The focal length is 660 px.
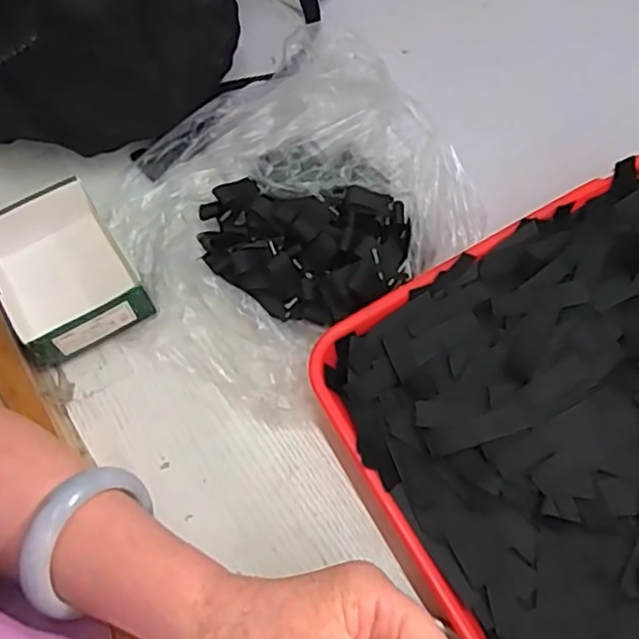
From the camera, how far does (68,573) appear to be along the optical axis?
0.985 feet

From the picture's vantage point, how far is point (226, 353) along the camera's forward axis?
419mm

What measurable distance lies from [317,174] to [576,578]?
0.289m

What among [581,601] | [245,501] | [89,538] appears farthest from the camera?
[245,501]

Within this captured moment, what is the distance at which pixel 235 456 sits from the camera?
408 millimetres

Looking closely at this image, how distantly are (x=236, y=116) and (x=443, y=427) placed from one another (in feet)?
0.868

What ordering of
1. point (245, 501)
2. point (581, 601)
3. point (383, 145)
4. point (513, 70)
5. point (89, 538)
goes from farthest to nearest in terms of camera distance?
point (513, 70) → point (383, 145) → point (245, 501) → point (581, 601) → point (89, 538)

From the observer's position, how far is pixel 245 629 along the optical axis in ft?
0.852

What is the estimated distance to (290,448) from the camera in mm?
410

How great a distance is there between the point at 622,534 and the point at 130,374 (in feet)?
1.003

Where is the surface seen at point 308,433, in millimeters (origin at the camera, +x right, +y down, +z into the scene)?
(-7, 71, 414)

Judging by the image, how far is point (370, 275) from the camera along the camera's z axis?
16.13 inches

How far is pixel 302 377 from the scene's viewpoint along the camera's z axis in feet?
1.318

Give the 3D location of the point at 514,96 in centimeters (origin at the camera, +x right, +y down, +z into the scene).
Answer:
(15.7, -17.9, 53.0)

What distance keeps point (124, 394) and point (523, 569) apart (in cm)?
26.0

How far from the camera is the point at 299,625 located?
0.259 meters

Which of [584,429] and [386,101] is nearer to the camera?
[584,429]

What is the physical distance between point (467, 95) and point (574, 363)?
0.802 feet

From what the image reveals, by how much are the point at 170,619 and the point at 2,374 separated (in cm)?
20.5

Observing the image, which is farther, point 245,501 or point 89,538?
point 245,501

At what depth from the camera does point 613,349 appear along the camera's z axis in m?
0.399

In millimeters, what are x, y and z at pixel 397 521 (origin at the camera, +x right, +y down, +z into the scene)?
(42, 109, 355)

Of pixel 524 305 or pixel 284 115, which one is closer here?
pixel 524 305
